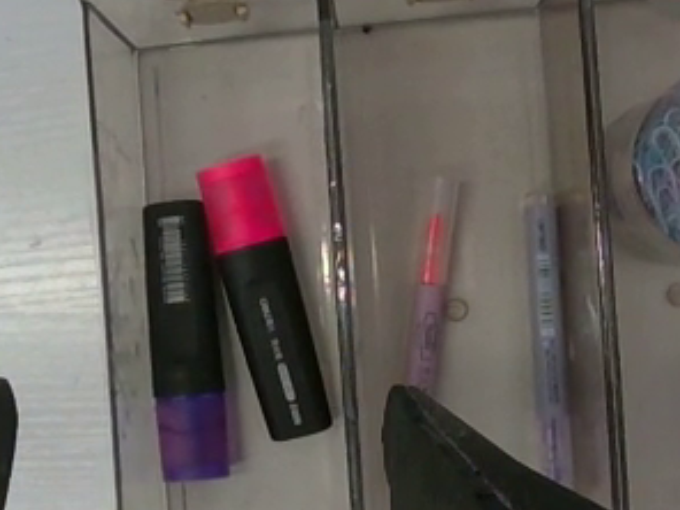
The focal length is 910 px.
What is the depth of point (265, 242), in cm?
33.2
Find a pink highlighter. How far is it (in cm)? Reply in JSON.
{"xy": [435, 226], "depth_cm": 33.6}
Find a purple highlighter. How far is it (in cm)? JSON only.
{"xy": [187, 359], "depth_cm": 33.7}
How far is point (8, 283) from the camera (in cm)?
36.4
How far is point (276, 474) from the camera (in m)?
0.348
